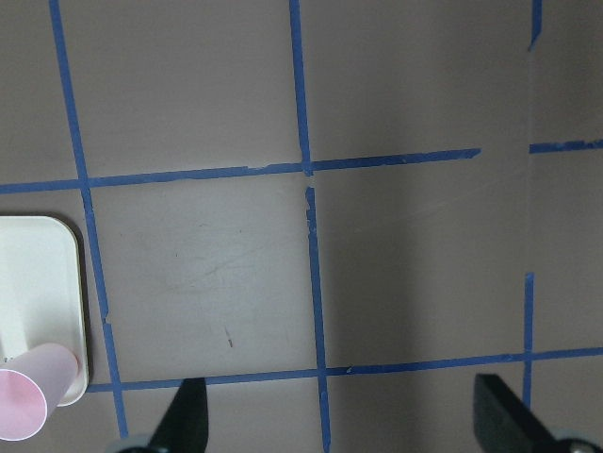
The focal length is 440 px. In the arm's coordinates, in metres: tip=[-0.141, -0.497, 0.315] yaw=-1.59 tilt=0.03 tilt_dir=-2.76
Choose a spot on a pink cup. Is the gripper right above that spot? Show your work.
Pink cup: pixel (39, 377)
Spot straight below the gripper: (313, 238)
Error right in the image ~ -0.275 m
Error up in the image ~ -0.120 m
Image right, in the arm's axes = (cos(yaw), sin(yaw)) = (cos(-1.59), sin(-1.59)) = (-0.019, -1.000)
Image up, in the arm's axes = (-sin(yaw), cos(yaw)) = (1.000, -0.019)
Move = error right * image right + error up * image up = -0.275 * (-0.019, -1.000) + (-0.120) * (1.000, -0.019) = (-0.115, 0.277) m
New position = tip + move = (-0.141, -0.497) + (-0.115, 0.277) = (-0.256, -0.220) m
Length of the move = sqrt((-0.115)**2 + 0.277**2) = 0.300 m
Lined up (within 0.02 m)? 0.300 >= 0.02, so no
